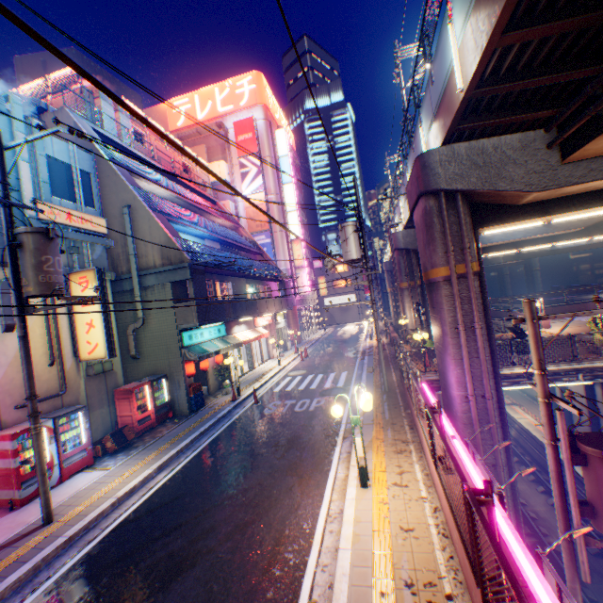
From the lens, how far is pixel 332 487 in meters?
7.62

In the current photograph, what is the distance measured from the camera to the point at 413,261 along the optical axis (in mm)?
24391

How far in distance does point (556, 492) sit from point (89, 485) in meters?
11.9

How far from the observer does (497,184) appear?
10203 millimetres

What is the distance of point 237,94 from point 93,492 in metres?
41.3

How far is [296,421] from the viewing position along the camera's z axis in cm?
1232

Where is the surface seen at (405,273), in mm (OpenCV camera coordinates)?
(8466, -2260, 24516)

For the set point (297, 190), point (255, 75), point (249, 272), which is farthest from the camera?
point (297, 190)

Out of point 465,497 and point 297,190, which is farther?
point 297,190

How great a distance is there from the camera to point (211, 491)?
27.0 ft

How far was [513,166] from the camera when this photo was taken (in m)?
10.1

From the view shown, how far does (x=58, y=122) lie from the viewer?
7.47m

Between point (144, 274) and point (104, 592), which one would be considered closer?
point (104, 592)

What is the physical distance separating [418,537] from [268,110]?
42.6 metres

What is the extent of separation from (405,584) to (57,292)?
918cm

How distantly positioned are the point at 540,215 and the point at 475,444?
881 centimetres

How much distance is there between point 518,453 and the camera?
63.3 ft

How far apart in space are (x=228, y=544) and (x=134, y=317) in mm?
12200

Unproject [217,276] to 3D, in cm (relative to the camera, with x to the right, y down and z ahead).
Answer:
(-550, -163, 1967)

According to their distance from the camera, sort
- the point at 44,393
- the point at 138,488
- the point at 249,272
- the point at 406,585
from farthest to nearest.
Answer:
the point at 249,272 > the point at 44,393 > the point at 138,488 > the point at 406,585

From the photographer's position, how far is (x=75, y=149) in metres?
12.6

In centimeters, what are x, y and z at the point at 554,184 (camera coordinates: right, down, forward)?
(825, -383, 984)

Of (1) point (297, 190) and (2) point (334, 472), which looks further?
(1) point (297, 190)
